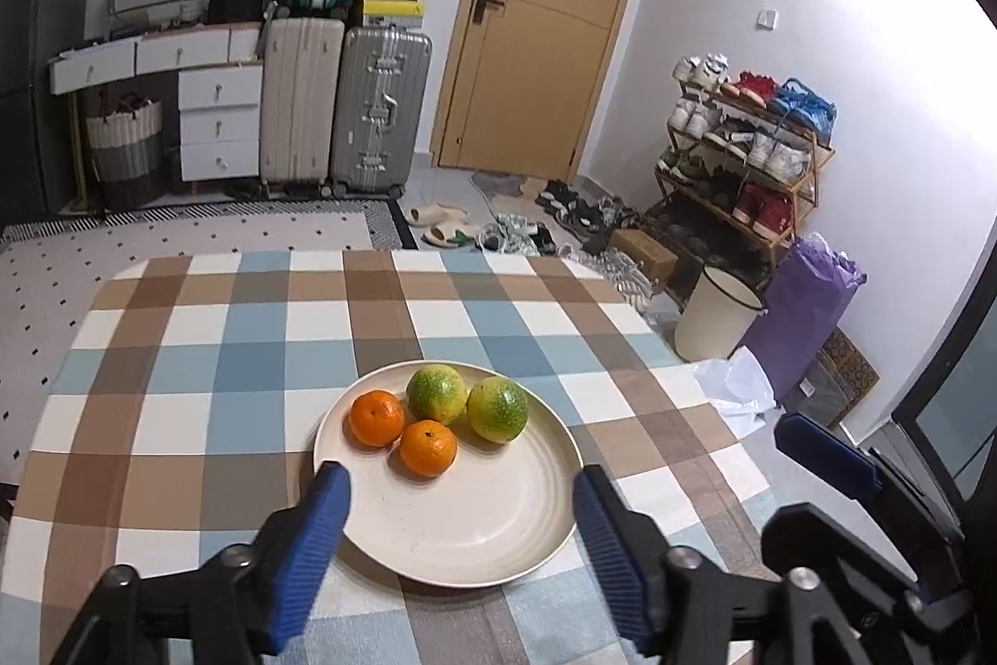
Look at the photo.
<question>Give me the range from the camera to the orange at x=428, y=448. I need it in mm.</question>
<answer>302 mm</answer>
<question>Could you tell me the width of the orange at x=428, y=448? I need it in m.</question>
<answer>0.04 m</answer>
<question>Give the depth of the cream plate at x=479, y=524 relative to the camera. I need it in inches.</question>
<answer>12 in</answer>
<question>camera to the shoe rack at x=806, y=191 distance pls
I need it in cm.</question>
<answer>114 cm</answer>
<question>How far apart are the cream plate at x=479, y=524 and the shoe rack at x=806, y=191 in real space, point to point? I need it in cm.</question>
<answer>167 cm</answer>
